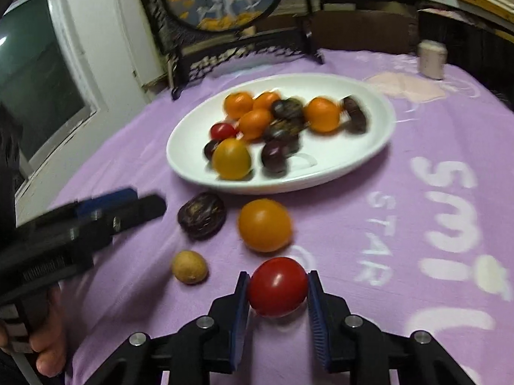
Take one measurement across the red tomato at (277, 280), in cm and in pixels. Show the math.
Physical size ≈ 3.0 cm
Opposite edges: (277, 257), (277, 317)
Apparent size = 317 − 257 = 60 px
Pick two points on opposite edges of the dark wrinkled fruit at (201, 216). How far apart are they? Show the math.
Physical size ≈ 3.9 cm
Opposite edges: (183, 230), (223, 202)
Apparent size = √((223 − 183)² + (230 − 202)²) = 49 px
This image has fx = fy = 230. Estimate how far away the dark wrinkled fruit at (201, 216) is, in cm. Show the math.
Distance from the camera = focal length × physical size / apparent size = 230 × 3.9 / 49 = 18.3 cm
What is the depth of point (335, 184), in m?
0.20
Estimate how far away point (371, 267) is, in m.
0.14
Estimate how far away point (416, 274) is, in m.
0.13
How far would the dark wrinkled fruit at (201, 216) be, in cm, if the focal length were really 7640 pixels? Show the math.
Distance from the camera = focal length × physical size / apparent size = 7640 × 3.9 / 49 = 608.1 cm
